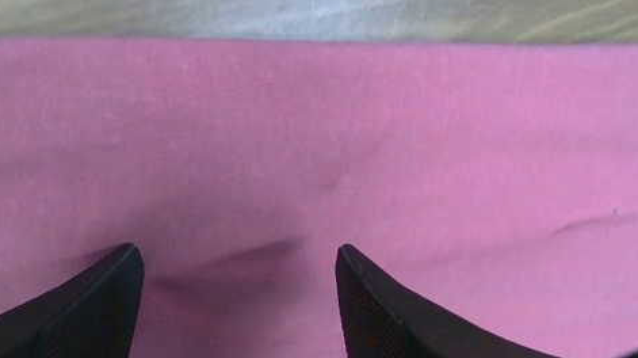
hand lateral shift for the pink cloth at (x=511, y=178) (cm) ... 9.7 right
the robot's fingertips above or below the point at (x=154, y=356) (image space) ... above
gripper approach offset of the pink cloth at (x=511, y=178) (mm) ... 42
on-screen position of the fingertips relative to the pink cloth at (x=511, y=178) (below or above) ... below
